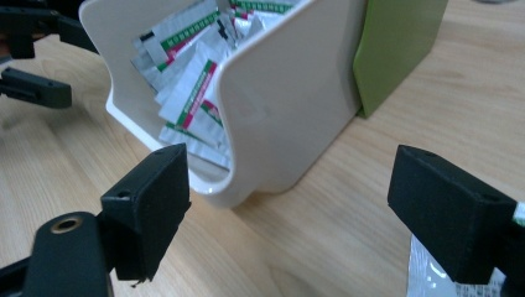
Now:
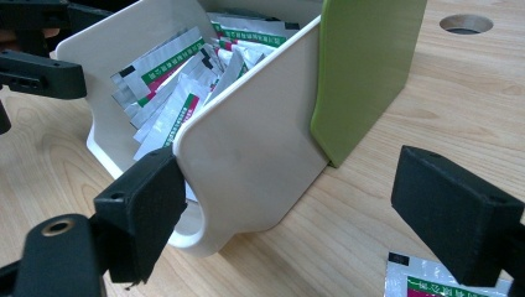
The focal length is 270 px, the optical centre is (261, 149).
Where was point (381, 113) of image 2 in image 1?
[409, 72]
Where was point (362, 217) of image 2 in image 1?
[391, 158]
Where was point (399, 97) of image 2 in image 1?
[425, 59]
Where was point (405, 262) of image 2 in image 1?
hidden
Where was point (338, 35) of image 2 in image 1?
out of view
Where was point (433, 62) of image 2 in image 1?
[460, 29]
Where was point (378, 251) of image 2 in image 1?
hidden
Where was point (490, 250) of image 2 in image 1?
on the gripper
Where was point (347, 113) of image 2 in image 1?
[383, 60]
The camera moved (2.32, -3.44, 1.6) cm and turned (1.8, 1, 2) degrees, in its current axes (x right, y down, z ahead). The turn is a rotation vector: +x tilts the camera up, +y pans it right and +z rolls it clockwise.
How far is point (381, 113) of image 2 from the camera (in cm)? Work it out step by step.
Same point in image 1: (409, 72)
Lens distortion: small
Corrected for the turn = (409, 72) rotated by (-1.8, -1, -2) degrees = (399, 77)
Shift in y = 77 - 113 = -36 px
Pixels from centre = 77 - 149 = -72 px
Depth = (focal length × move down - pixels from centre × move ahead) / shift = (270 × (-3.44) - (-72) × 1.6) / (-36) = (-928.8 - (-115.2)) / (-36) = -813.6 / (-36) = 22.6 cm
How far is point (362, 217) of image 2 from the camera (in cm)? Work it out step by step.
Same point in image 1: (391, 158)
Lens distortion: small
Corrected for the turn = (391, 158) rotated by (-1.8, -1, -2) degrees = (386, 162)
Shift in y = 162 - 217 = -55 px
Pixels from centre = 162 - 149 = 13 px
Depth = (focal length × move down - pixels from centre × move ahead) / shift = (270 × (-3.44) - 13 × 1.6) / (-55) = (-928.8 - 20.8) / (-55) = -949.6 / (-55) = 17.3 cm
